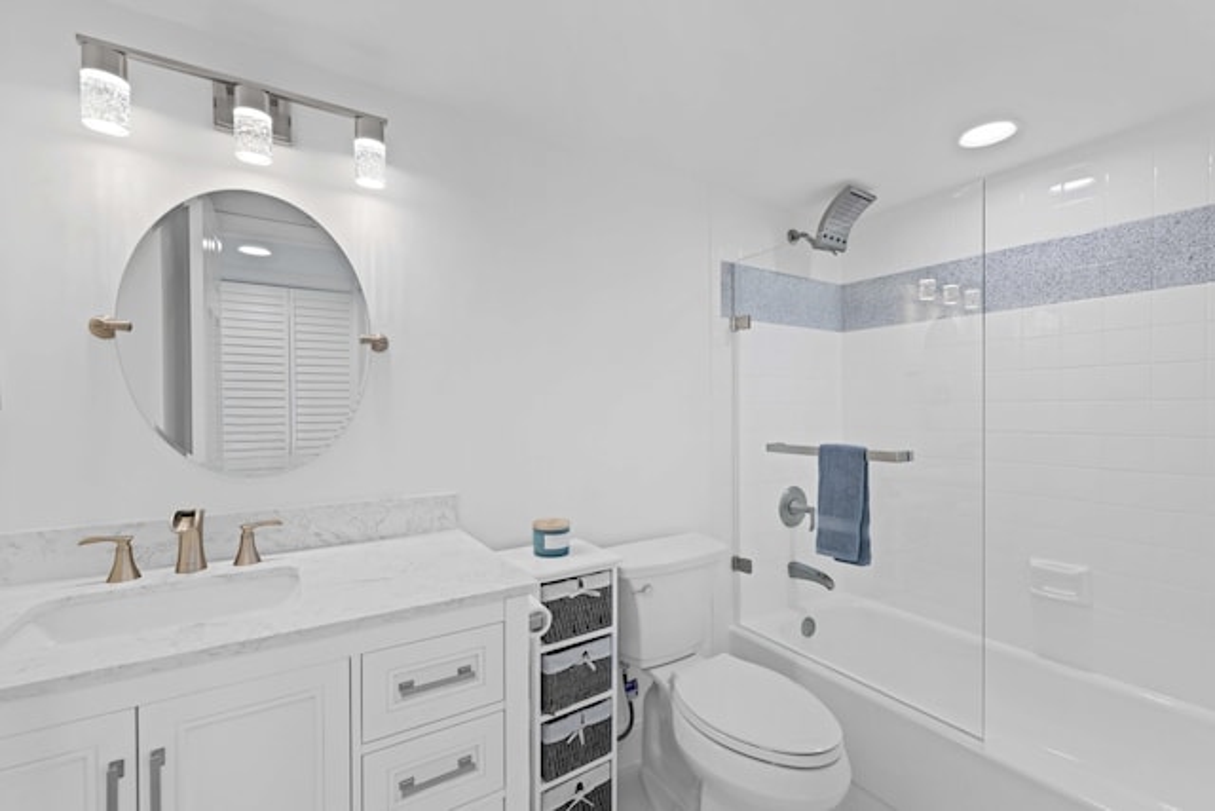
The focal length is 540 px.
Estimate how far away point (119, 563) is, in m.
1.157
